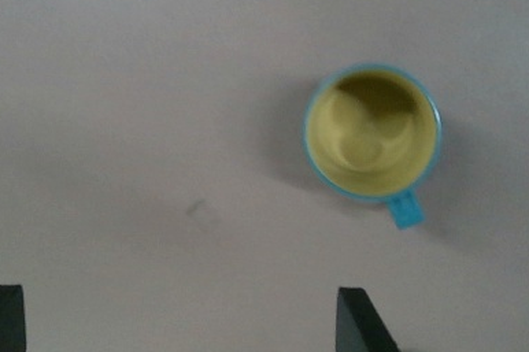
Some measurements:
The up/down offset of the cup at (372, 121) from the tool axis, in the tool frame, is 4 centimetres up.
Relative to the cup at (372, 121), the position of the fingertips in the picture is lower.
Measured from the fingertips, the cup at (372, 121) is 28 centimetres away.
